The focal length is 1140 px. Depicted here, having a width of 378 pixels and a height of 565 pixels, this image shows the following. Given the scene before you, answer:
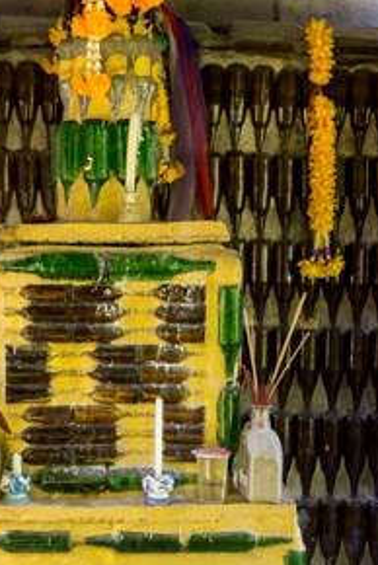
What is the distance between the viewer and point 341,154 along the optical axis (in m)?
5.75

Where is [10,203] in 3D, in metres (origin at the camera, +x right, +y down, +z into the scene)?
(-0.87, -0.39, 5.57)

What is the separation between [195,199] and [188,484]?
174 centimetres

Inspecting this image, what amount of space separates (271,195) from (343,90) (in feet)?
2.06

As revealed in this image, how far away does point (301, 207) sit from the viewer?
5724 mm

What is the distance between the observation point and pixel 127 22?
3794 millimetres

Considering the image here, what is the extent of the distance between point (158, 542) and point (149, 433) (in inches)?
15.7

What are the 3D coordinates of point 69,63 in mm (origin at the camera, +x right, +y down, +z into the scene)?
(-396, -722, 3777)

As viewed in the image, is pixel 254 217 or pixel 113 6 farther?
pixel 254 217

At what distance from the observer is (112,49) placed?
3.76 m

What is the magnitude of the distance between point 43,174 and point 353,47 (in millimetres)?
1646

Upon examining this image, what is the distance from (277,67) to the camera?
18.8 ft

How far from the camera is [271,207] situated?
5711 mm

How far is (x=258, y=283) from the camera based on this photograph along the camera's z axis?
5679 millimetres

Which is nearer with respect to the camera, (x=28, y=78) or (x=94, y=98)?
(x=94, y=98)

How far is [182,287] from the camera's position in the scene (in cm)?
363

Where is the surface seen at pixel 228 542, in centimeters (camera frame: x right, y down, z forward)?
(12, 76, 335)

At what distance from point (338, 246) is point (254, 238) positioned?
1.35 feet

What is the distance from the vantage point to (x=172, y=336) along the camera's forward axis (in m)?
3.62

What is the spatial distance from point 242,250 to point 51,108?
1.17 meters

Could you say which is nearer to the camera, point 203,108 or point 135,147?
point 135,147
